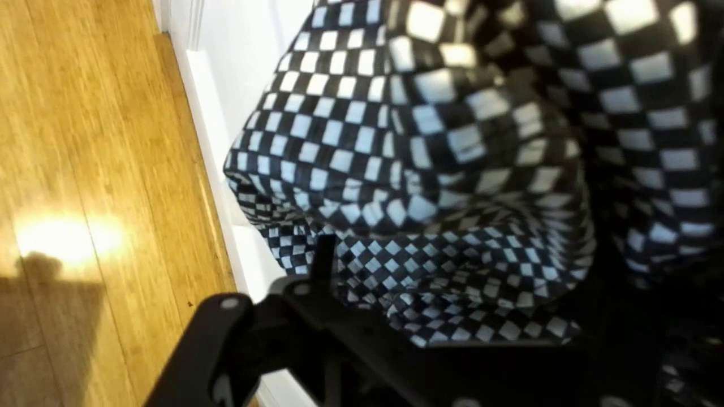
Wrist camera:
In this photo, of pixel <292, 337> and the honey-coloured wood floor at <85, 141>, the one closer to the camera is pixel <292, 337>.
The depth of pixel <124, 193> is one hundred seven centimetres.
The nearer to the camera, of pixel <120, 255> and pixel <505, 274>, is pixel <505, 274>.
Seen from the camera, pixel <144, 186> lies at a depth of one hundred nine centimetres.
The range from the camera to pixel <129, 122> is one hundred nine centimetres.
